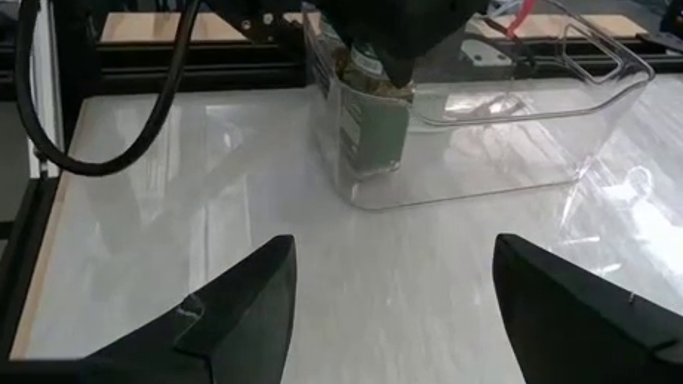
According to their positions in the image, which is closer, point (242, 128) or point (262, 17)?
point (262, 17)

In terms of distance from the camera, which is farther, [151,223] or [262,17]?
[151,223]

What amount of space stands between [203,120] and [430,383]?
29.5 centimetres

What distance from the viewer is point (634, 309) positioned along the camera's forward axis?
6.9cm

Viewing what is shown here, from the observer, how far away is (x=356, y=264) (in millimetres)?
333

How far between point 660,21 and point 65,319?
3699 mm

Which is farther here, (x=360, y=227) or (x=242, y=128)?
(x=242, y=128)

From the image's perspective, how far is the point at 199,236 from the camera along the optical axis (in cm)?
34.0

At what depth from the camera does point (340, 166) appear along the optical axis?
391 millimetres

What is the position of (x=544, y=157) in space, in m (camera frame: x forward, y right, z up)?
(0.442, 0.189, 0.032)

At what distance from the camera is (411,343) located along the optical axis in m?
0.292

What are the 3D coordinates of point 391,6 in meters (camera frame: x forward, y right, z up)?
(0.225, 0.024, 0.088)

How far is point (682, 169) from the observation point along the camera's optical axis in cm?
45.0

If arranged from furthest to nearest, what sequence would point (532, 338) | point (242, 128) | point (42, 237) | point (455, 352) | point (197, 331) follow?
1. point (242, 128)
2. point (42, 237)
3. point (455, 352)
4. point (532, 338)
5. point (197, 331)

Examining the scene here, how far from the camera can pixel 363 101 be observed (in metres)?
0.331

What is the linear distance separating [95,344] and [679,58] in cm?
71.4

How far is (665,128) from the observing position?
19.79 inches

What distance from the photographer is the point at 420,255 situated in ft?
1.128

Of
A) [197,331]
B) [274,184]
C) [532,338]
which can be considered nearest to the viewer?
[197,331]

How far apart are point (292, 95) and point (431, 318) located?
270 mm

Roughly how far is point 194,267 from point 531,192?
275mm

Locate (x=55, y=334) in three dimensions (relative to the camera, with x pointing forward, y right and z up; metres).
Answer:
(0.279, -0.160, -0.080)

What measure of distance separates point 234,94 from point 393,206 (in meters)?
0.205
